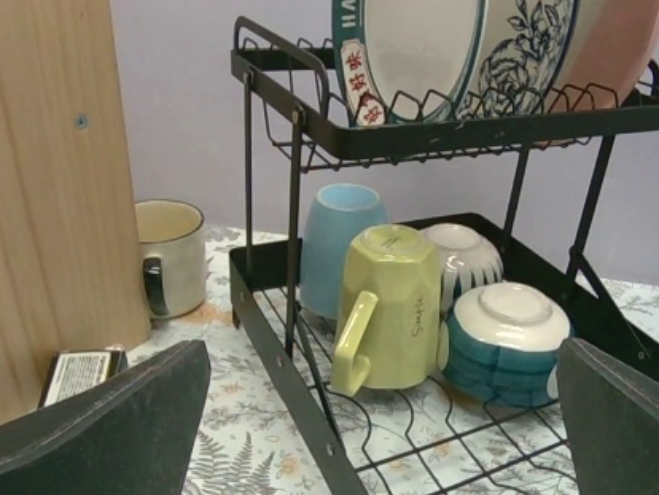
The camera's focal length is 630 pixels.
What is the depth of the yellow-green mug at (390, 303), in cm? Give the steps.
True span ≈ 12.6 cm
Opposite edges: (381, 389), (399, 226)
Span in the image = √((399 − 381)² + (389 − 226)²) = 164 px
Depth = focal length × true span ÷ span in the image = 630 × 12.6 ÷ 164 = 48.4 cm
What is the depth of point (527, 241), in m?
0.73
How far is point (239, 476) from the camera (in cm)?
43.7
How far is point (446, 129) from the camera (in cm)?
35.4
